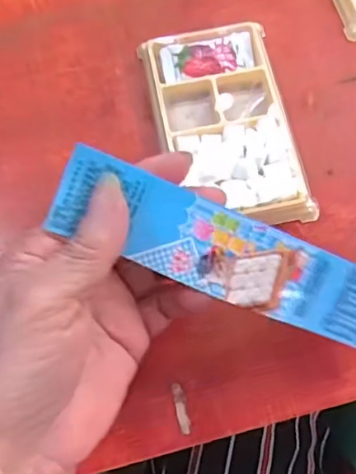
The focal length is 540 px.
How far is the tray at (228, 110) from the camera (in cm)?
31.9
